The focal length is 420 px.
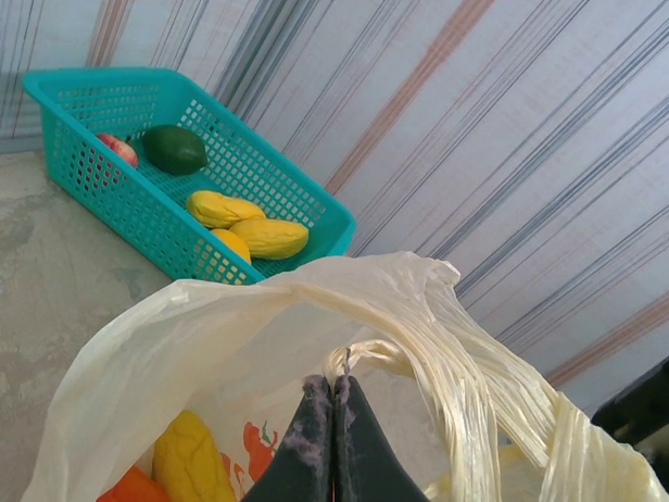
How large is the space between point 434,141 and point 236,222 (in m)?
0.360

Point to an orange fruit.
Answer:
(135, 498)

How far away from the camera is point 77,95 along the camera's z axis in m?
0.459

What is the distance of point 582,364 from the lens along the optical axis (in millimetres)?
725

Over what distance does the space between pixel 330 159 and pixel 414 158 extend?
0.153 m

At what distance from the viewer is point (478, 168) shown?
693 mm

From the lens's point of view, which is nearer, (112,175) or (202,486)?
(202,486)

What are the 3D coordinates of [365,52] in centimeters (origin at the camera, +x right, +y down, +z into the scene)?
(5.1, -32.9, 70.0)

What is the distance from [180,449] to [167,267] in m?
0.208

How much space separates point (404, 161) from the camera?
28.76 inches

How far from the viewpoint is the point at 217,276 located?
0.430 metres

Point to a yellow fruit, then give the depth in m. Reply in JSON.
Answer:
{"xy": [194, 465], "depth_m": 0.301}

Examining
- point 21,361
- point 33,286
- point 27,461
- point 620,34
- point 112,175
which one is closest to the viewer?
point 27,461

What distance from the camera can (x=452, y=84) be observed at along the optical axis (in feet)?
2.195

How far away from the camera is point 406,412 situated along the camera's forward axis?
556 millimetres

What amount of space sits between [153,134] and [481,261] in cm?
55.5

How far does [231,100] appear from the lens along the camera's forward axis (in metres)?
0.790

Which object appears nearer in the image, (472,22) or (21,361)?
(21,361)

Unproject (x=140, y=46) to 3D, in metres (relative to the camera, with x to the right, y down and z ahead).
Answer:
(-0.259, -0.274, 0.556)
